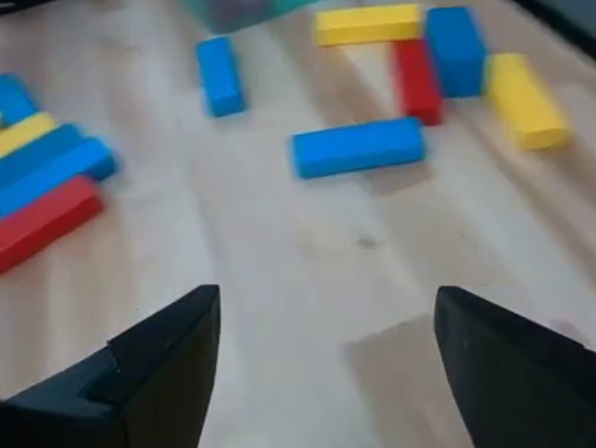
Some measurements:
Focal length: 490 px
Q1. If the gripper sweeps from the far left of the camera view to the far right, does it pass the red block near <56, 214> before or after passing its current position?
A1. before

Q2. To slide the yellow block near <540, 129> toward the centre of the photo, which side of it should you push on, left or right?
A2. right

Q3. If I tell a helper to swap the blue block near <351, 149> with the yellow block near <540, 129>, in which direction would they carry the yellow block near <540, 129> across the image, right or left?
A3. left

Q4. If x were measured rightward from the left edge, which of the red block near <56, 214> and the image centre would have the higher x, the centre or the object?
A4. the centre

